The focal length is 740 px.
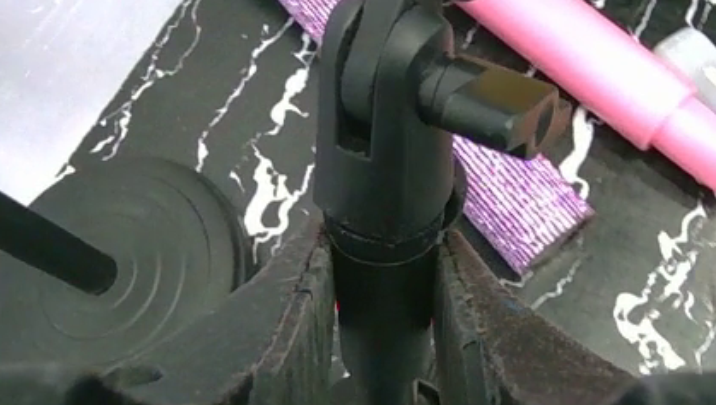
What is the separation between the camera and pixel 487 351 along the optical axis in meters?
0.09

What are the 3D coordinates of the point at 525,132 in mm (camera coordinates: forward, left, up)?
(95, -22, 9)

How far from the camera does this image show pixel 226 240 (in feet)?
0.98

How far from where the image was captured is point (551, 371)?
0.254 feet

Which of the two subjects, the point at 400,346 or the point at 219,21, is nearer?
the point at 400,346

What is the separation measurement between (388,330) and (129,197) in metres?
0.20

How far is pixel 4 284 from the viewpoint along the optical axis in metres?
0.32

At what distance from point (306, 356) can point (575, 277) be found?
203mm

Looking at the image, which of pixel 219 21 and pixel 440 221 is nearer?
pixel 440 221

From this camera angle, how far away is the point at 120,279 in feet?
0.97

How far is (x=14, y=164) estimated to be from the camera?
0.33m

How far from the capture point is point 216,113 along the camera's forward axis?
1.110 feet

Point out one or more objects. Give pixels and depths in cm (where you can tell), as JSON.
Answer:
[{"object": "black ring mount", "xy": [390, 105]}, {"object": "pink microphone", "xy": [539, 19], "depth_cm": 28.8}]

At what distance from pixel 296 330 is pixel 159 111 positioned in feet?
0.89

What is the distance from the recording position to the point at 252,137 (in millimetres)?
330

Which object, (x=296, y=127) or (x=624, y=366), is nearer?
(x=624, y=366)

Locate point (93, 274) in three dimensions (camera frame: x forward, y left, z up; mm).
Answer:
(286, 100, -27)

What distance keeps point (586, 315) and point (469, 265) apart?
172 millimetres
